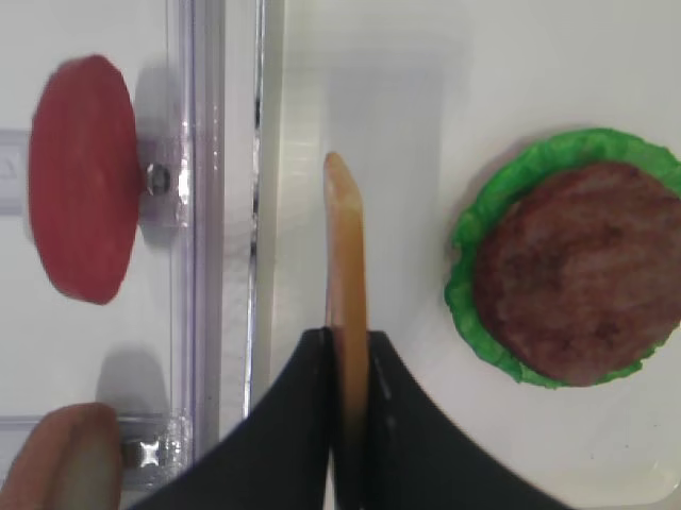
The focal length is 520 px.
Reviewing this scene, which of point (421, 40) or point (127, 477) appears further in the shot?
point (127, 477)

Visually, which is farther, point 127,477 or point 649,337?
point 127,477

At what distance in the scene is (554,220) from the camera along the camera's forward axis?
0.190 m

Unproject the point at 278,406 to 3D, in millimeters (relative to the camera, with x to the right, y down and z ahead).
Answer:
(-10, 28, 84)

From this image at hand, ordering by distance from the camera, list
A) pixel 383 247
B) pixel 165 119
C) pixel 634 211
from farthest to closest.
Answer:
1. pixel 383 247
2. pixel 165 119
3. pixel 634 211

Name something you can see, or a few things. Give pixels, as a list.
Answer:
- cheese (343,244)

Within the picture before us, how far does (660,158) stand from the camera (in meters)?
0.206

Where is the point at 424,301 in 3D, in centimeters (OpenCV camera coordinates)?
(3.8, 3.2, 24.1)

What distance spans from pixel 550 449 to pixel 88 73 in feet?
0.858

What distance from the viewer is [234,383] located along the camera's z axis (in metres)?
0.234

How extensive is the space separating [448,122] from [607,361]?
117mm

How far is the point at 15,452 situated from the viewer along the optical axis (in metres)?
0.230

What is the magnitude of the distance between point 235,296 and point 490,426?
14.0cm

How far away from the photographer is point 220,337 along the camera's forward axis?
0.754 feet

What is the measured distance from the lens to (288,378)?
9.3cm

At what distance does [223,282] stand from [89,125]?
0.096 m

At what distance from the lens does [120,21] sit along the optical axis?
20.2cm

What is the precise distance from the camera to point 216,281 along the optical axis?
0.225m
